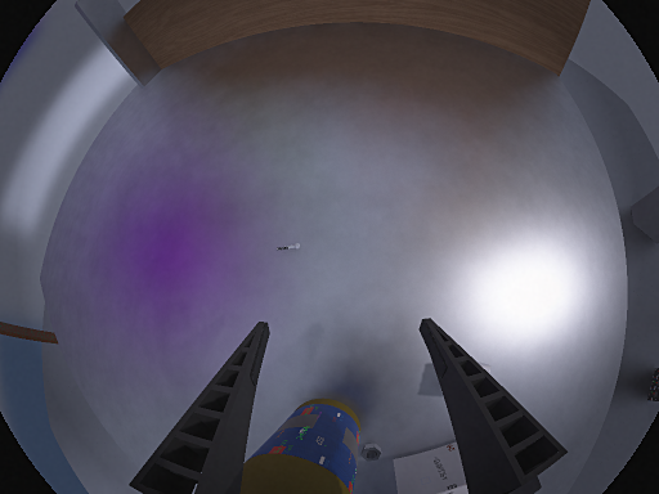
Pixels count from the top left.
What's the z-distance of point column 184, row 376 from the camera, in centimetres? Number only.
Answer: 19.9
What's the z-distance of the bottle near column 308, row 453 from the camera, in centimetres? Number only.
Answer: 8.5
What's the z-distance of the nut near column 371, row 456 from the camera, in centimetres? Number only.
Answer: 14.5
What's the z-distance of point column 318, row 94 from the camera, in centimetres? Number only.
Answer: 29.5
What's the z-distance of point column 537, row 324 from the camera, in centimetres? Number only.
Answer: 15.5
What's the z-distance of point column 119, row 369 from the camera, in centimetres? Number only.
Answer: 21.4
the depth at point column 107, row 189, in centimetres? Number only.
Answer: 35.9
